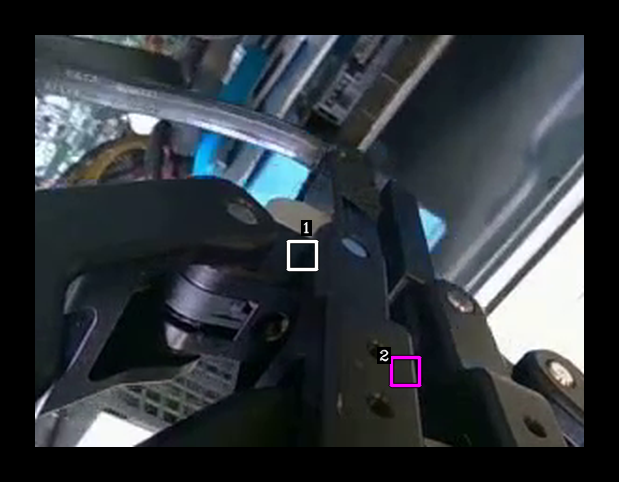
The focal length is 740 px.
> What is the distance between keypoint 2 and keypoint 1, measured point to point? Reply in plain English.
The segment joining keypoint 2 and keypoint 1 has a length of 3.2 centimetres.
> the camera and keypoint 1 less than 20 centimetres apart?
Yes.
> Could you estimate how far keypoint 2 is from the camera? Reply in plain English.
The camera is separated from keypoint 2 by 9.1 centimetres.
